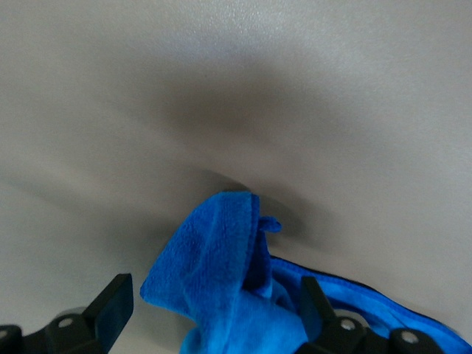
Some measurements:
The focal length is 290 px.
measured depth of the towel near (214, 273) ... 15 cm.
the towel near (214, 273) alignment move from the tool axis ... Left: 0 cm, up: 1 cm.
